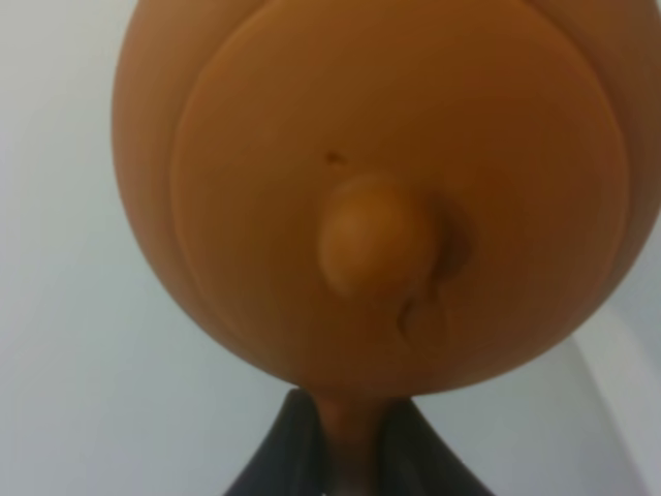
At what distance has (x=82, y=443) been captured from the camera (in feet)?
0.92

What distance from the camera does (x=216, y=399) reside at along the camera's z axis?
10.88 inches

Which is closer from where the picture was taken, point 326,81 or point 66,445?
point 326,81

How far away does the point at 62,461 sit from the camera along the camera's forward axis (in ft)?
0.92

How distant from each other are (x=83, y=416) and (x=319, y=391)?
0.21 metres

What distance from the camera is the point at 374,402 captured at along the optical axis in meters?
0.10

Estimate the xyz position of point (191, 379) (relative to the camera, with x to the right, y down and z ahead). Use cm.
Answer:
(-6.0, 5.9, 27.6)

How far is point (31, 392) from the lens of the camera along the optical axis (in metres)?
0.28

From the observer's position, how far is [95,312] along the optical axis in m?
0.28

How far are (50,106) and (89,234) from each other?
0.179 ft

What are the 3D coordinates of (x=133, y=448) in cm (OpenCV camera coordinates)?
(-8.7, 9.1, 28.1)

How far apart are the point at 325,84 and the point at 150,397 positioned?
0.23m

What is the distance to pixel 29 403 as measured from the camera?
0.28m

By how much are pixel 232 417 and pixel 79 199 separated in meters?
0.12

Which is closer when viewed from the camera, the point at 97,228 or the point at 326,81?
the point at 326,81

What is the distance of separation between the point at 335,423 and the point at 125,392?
201 mm

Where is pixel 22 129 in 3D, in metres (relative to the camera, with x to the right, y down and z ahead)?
(-0.128, -0.048, 0.265)

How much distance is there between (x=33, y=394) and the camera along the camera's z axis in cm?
28.0

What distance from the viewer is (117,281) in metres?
0.27

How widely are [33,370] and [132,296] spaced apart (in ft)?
0.18
